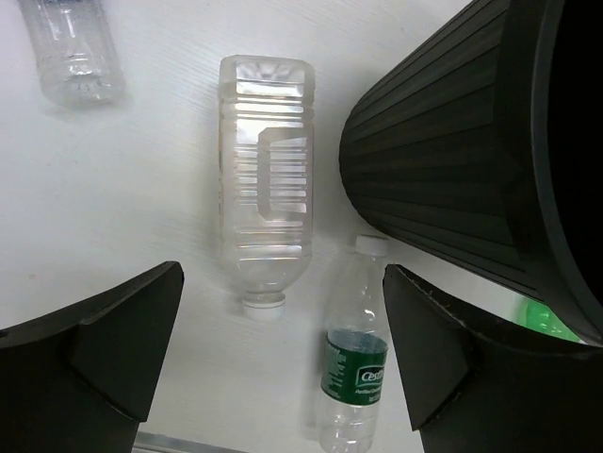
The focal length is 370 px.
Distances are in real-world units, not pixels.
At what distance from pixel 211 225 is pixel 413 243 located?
0.642 ft

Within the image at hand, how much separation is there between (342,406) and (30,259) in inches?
13.05

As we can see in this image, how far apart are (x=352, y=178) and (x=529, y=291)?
0.204 m

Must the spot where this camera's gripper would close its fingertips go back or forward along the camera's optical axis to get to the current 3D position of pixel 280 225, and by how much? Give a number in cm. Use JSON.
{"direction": "forward", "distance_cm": 16.2}

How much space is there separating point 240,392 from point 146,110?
0.304 meters

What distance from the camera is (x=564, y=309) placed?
15.0 cm

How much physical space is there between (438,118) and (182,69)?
25.8 centimetres

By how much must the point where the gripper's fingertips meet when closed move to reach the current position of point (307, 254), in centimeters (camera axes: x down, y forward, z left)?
(0.5, 17.7, -1.7)

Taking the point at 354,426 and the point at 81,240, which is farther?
the point at 354,426

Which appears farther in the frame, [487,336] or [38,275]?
[38,275]

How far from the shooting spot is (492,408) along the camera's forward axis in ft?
0.222

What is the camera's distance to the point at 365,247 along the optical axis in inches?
14.62

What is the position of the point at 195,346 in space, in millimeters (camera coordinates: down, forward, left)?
(121, 383, 103)

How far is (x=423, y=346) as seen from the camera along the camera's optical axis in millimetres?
104

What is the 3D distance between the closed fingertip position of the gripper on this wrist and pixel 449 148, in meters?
0.111

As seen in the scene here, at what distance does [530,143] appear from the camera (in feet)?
0.426

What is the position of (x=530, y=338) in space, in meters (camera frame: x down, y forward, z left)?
(0.022, 0.074, -0.048)

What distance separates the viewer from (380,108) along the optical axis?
0.945 feet

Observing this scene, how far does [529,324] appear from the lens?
1.514 feet

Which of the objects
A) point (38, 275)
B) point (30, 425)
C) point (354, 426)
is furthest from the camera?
point (354, 426)

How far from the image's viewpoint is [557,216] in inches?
5.28

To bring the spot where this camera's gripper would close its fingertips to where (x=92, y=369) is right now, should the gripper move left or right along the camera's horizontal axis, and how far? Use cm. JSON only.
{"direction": "left", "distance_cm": 4.3}

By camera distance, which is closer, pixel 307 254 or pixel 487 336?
pixel 487 336

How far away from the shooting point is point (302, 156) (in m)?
0.314

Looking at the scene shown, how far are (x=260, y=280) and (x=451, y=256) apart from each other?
0.156 metres

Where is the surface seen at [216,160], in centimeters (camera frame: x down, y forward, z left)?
(-6.9, 36.7, 7.8)

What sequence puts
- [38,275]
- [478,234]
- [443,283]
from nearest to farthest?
1. [478,234]
2. [38,275]
3. [443,283]
